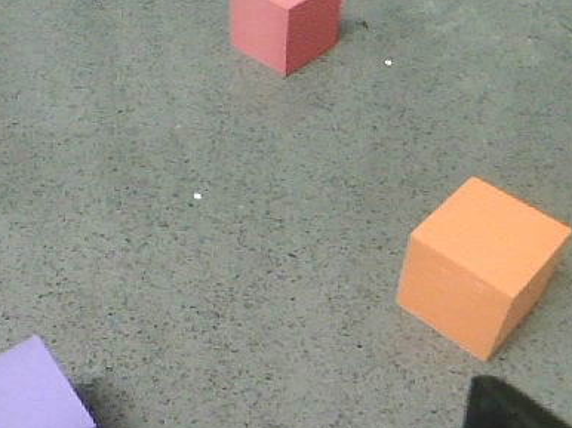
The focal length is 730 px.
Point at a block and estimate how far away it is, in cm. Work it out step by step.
Location: (483, 253)
Opposite edges: (433, 328), (519, 200)
Size in pixels = √((519 - 433)² + (328 - 200)²) = 154 px
True size ≈ 8.3 cm
Depth = focal length · true size / size in pixels = 730 · 8.3 / 154 = 39.3 cm
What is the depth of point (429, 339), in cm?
41.0
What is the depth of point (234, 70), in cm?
57.8
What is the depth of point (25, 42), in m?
0.610
